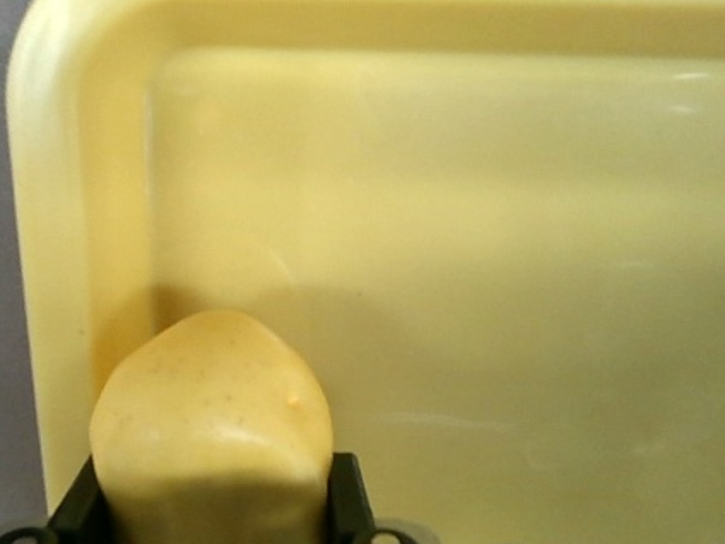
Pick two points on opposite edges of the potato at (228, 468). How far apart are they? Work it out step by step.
Actual span ≈ 4.6 cm
Edges: (106, 499), (332, 442)
Span in pixels = √((332 − 106)² + (499 − 442)²) = 233 px
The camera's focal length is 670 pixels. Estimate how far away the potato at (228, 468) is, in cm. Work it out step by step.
Distance = focal length × actual span / span in pixels = 670 × 4.6 / 233 = 13.2 cm
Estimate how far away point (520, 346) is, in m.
0.184
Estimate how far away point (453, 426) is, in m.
0.192
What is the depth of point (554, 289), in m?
0.179
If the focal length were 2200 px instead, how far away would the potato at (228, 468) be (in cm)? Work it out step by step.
Distance = focal length × actual span / span in pixels = 2200 × 4.6 / 233 = 43.4 cm
